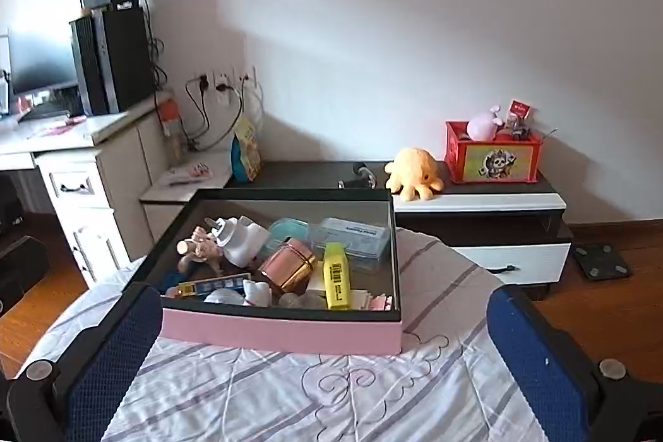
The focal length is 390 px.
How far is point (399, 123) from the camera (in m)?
1.459
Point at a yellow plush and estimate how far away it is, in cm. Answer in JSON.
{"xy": [413, 172], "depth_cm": 122.5}
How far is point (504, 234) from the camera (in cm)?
120.3
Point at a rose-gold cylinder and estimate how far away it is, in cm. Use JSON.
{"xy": [288, 265], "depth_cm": 40.3}
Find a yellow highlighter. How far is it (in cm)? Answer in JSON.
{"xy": [337, 276], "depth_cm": 38.7}
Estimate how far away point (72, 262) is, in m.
1.613
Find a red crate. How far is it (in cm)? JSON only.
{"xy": [494, 156], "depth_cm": 125.4}
